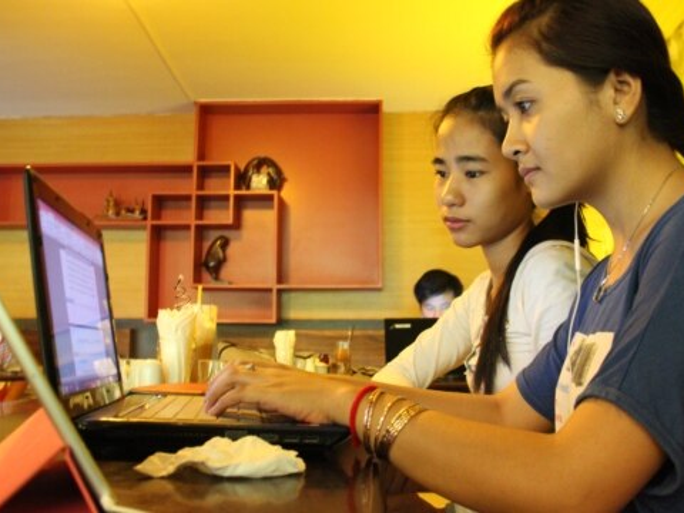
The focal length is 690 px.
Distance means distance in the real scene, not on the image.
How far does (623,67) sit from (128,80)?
335cm

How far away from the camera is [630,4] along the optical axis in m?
0.81

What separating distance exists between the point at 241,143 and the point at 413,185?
1042 millimetres

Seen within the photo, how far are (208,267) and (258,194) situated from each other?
0.49 m

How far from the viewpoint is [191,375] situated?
62.2 inches

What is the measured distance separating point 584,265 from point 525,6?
1.56ft

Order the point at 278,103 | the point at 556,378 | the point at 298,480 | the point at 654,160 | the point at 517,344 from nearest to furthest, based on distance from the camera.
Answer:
the point at 298,480, the point at 654,160, the point at 556,378, the point at 517,344, the point at 278,103

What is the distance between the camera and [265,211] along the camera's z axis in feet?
13.2

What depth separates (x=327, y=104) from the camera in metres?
3.91

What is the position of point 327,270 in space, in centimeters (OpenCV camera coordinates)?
(-9, 8, 399)

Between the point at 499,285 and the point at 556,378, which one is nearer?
the point at 556,378

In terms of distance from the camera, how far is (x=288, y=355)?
80.8 inches

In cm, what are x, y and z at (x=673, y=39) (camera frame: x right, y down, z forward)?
(150, -98, 304)

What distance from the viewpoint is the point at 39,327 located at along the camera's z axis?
2.01 ft

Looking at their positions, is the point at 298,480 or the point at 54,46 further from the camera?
the point at 54,46

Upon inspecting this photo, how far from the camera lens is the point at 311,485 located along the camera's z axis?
67 centimetres

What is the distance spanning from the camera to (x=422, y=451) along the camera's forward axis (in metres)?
0.69

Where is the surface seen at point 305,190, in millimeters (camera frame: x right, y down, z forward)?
(-211, -388, 4047)

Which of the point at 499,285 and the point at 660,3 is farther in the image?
the point at 660,3

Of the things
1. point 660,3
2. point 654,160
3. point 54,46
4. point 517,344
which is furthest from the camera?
point 54,46

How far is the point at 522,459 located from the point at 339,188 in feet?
11.3

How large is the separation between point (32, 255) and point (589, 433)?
512mm

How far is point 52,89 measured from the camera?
385 centimetres
